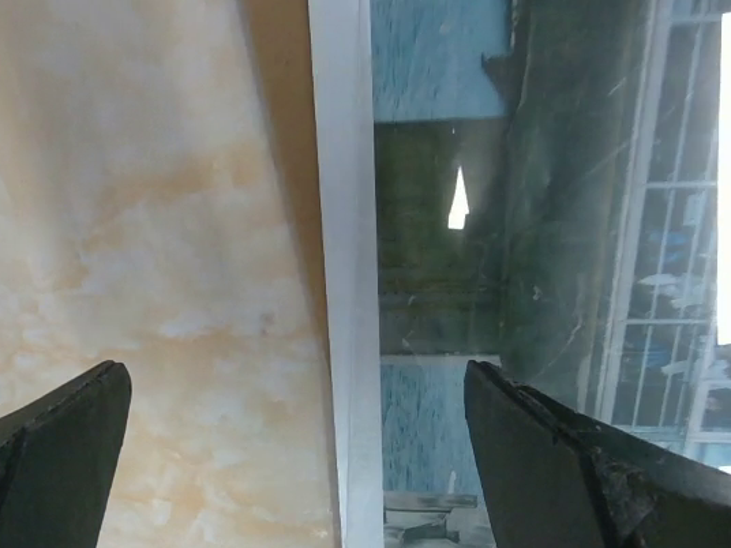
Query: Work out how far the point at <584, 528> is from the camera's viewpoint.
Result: About 8.8cm
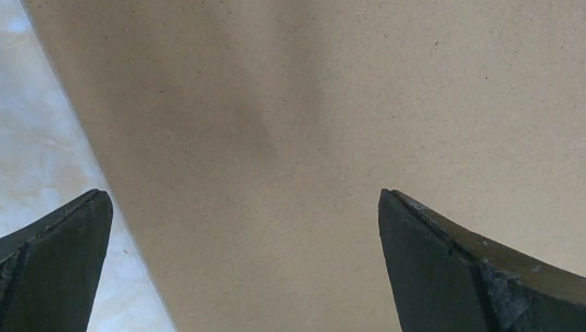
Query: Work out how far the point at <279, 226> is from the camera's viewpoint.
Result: About 21.8cm
